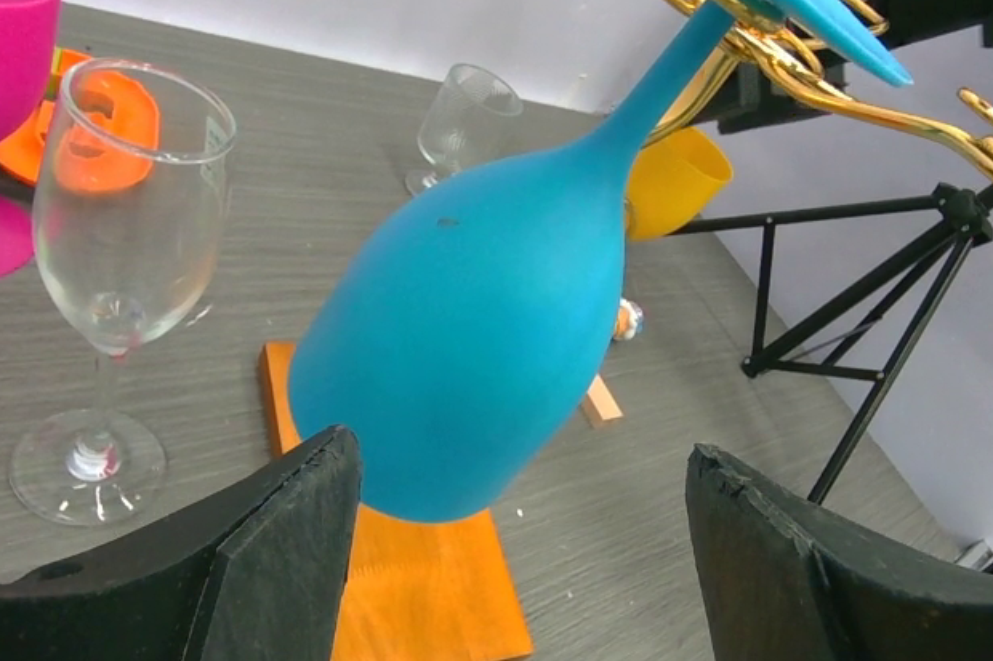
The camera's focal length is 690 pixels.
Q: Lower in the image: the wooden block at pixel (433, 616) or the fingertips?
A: The wooden block at pixel (433, 616) is lower in the image.
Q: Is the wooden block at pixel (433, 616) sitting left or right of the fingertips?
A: Should be left.
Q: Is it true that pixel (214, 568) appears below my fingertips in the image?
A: Yes.
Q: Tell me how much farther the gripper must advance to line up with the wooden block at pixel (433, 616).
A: About 5.5 cm.
